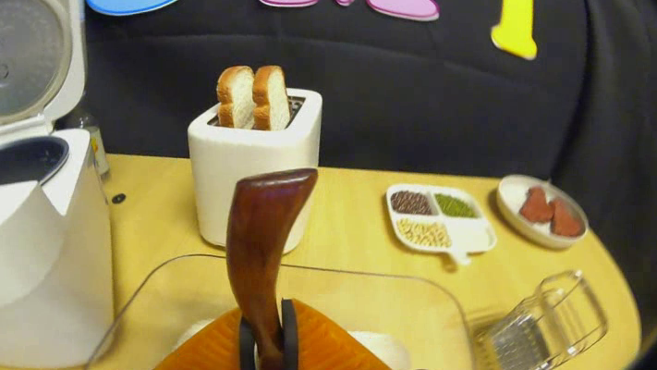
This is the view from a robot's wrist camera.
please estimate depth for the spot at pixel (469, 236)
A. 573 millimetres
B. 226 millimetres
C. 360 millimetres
C. 360 millimetres
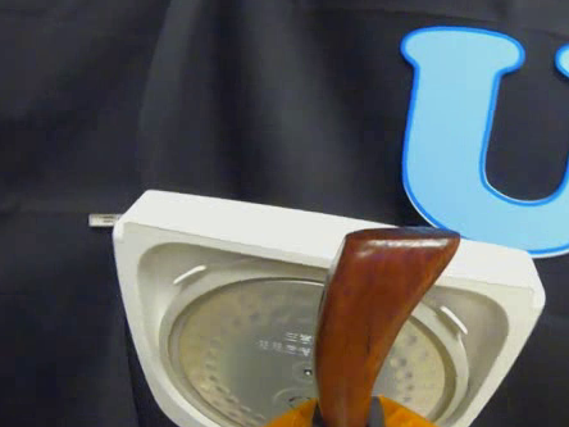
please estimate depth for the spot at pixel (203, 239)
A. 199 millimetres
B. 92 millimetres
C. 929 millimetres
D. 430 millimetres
A. 199 millimetres
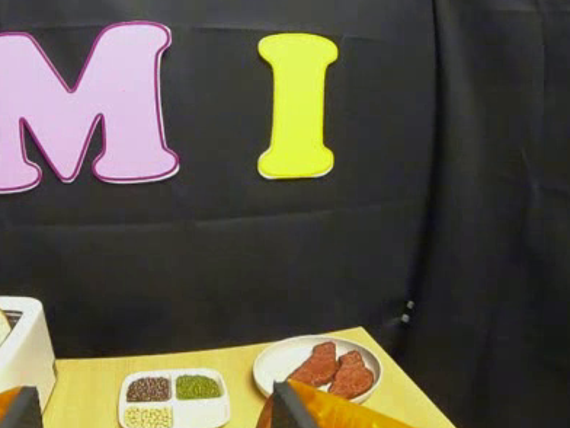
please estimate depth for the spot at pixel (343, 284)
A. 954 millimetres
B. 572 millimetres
A. 954 millimetres
